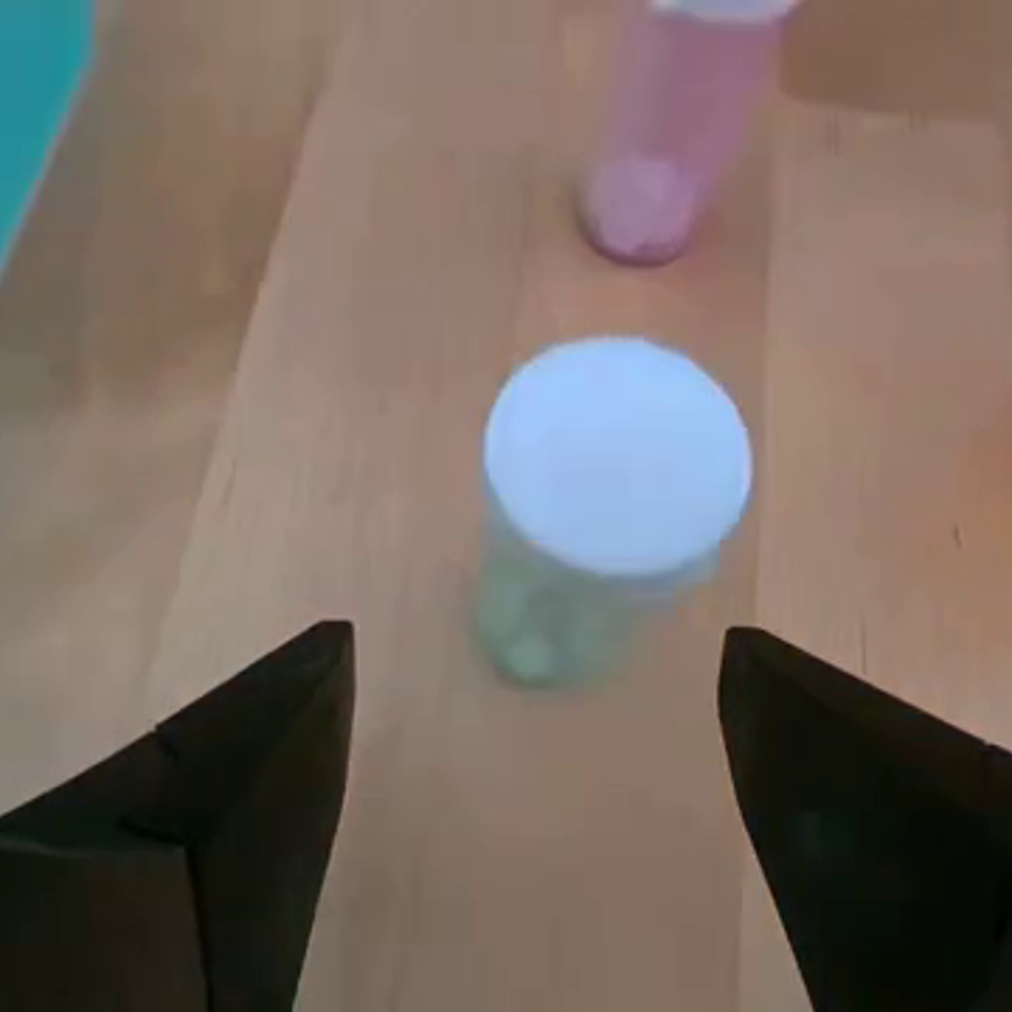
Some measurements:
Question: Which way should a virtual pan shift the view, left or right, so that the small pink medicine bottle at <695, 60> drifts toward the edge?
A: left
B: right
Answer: A: left

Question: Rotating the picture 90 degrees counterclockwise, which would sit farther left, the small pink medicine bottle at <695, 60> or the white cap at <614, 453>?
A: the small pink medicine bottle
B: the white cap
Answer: A: the small pink medicine bottle

